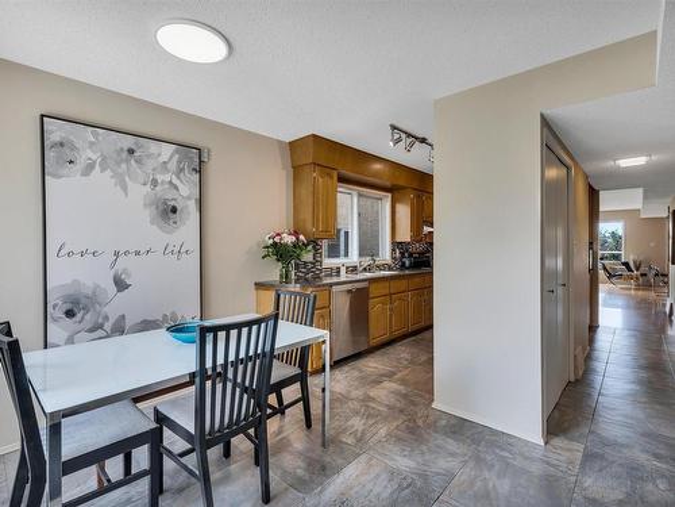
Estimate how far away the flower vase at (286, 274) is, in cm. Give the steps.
Edges: (291, 261), (290, 284)
Physical span ~ 22.8 cm
Apparent span = sqrt((291 - 290)**2 + (284 - 261)**2) = 23 px
Focal length ~ 350 px
Distance from the camera = focal length * physical span / apparent span = 350 * 22.8 / 23 = 347.0 cm
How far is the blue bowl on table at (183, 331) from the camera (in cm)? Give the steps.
Edges: (166, 330), (197, 330)
Physical span ~ 17.7 cm
Apparent span = 197 - 166 = 31 px
Distance from the camera = focal length * physical span / apparent span = 350 * 17.7 / 31 = 199.8 cm
